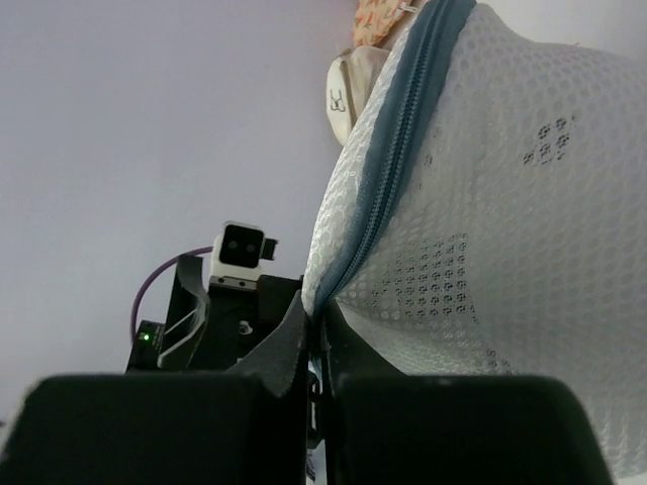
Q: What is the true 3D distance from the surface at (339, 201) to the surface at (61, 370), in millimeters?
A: Around 861 millimetres.
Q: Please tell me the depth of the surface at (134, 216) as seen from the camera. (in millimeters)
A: Around 769 millimetres.
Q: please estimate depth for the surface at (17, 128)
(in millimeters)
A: Around 719 millimetres.
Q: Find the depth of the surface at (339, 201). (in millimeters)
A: Around 117 millimetres.
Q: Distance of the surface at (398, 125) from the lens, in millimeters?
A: Around 111 millimetres.
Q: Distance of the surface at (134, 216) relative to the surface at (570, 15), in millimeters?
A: Around 740 millimetres.
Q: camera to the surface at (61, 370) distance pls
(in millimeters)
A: Around 760 millimetres.
